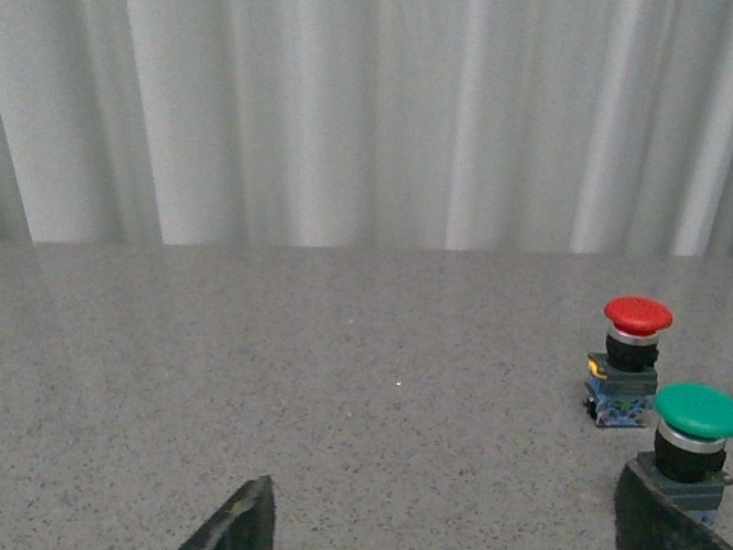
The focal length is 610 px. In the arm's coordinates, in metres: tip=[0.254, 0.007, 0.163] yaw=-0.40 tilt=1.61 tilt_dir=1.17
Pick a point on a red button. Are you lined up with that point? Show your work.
Red button: pixel (636, 315)
Going straight down, the gripper lands: below the picture
Gap right in the picture: about 0.142 m
Gap up in the picture: about 0.240 m
Picture right, in the arm's axes = (cos(yaw), sin(yaw)) = (cos(-0.40), sin(-0.40)) = (0.921, -0.389)
Picture up, in the arm's axes = (-sin(yaw), cos(yaw)) = (0.389, 0.921)
Move = gap right * picture right + gap up * picture up = 0.142 * (0.921, -0.389) + 0.240 * (0.389, 0.921) = (0.224, 0.166) m
Goal = tip + move = (0.254, 0.007) + (0.224, 0.166) = (0.478, 0.173) m
Length of the move = sqrt(0.224^2 + 0.166^2) = 0.279 m
Lined up (within 0.02 m)? 0.279 >= 0.02, so no
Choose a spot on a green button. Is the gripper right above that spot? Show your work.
Green button: pixel (700, 411)
Going straight down, the gripper lands: below the picture
Gap right in the picture: about 0.134 m
Gap up in the picture: about 0.145 m
Picture right, in the arm's axes = (cos(yaw), sin(yaw)) = (cos(-0.40), sin(-0.40)) = (0.921, -0.389)
Picture up, in the arm's axes = (-sin(yaw), cos(yaw)) = (0.389, 0.921)
Move = gap right * picture right + gap up * picture up = 0.134 * (0.921, -0.389) + 0.145 * (0.389, 0.921) = (0.180, 0.081) m
Goal = tip + move = (0.254, 0.007) + (0.180, 0.081) = (0.434, 0.088) m
Length of the move = sqrt(0.180^2 + 0.081^2) = 0.197 m
Lined up (within 0.02 m)? 0.197 >= 0.02, so no
